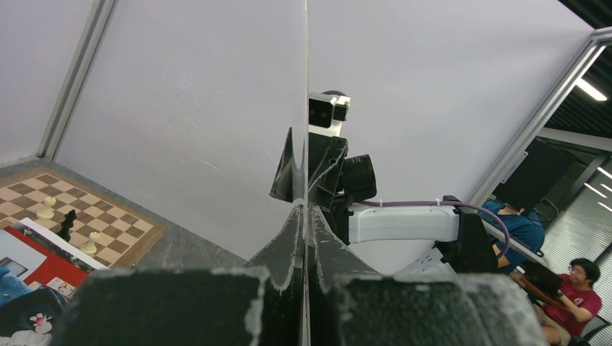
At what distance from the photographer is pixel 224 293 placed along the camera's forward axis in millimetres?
32

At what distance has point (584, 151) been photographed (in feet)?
14.272

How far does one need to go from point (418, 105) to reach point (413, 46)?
5.51 inches

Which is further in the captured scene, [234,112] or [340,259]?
[234,112]

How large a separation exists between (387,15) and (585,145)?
16.998ft

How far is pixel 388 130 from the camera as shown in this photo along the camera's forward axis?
31.21 inches

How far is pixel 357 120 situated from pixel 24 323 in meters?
0.693

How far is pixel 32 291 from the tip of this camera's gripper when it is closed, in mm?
465

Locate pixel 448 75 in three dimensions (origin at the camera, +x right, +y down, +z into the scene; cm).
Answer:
(33.5, -24.2, 76.0)

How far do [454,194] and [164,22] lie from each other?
840 millimetres

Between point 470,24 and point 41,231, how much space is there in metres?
0.937

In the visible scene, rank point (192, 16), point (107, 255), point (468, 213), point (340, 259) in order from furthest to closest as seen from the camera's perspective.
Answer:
point (192, 16)
point (107, 255)
point (468, 213)
point (340, 259)

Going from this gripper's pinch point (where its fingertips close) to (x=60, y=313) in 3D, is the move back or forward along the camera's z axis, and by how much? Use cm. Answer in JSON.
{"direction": "forward", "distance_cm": 25.7}

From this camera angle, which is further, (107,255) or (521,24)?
(521,24)

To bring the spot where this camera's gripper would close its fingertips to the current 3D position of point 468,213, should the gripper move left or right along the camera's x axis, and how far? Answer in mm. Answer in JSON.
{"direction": "right", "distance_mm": 248}

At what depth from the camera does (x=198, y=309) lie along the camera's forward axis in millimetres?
31

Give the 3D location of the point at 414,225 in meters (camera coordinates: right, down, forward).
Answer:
(0.169, 0.085, 0.510)

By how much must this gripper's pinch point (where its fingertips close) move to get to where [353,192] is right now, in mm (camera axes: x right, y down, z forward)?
(69, 11, 346)

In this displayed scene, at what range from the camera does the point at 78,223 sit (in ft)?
1.892

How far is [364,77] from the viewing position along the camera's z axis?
0.756 meters

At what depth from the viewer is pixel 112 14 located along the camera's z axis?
2.299 feet

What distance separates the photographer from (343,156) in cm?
41.8

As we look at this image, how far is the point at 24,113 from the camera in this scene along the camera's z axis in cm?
65.7

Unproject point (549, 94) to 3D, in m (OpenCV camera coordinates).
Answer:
(0.600, -0.203, 0.780)

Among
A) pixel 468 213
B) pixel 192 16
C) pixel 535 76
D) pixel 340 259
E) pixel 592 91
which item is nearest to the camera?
pixel 340 259

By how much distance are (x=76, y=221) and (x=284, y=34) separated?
58.1 cm

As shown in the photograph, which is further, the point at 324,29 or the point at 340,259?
the point at 324,29
